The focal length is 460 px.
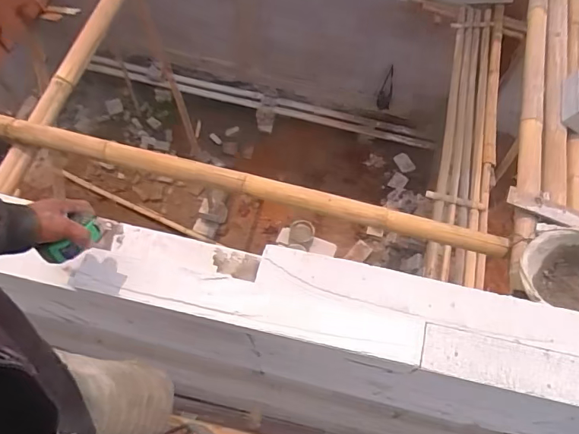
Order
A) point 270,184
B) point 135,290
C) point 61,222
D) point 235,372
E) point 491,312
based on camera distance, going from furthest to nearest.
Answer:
point 235,372 > point 270,184 > point 135,290 > point 491,312 > point 61,222

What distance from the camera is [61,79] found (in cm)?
173.5

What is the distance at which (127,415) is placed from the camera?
674 mm

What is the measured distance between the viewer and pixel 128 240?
2.997 feet

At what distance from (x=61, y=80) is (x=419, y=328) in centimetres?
159.0

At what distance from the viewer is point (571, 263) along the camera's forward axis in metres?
1.183

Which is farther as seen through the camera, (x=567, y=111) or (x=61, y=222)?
(x=567, y=111)

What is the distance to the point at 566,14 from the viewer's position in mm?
1612

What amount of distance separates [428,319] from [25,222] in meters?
0.592

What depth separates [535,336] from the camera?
707mm

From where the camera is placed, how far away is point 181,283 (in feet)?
2.608

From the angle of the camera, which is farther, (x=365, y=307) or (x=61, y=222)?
(x=365, y=307)

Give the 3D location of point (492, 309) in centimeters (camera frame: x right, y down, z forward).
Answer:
(33.4, 15.4, 72.7)

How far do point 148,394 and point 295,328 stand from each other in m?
0.250

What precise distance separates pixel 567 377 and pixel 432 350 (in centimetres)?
20.7

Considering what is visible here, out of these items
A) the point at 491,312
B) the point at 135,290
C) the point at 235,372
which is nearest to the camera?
the point at 491,312

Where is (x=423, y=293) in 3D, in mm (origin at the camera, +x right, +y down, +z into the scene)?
(224, 128, 748)

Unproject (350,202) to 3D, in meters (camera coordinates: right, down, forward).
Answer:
(0.195, -0.044, 1.429)

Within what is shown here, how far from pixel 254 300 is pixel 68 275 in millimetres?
370

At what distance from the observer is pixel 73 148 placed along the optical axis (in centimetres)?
155.1

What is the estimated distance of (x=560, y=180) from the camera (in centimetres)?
137.4

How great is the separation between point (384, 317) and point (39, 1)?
220.6 centimetres

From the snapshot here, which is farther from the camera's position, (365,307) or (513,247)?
(513,247)
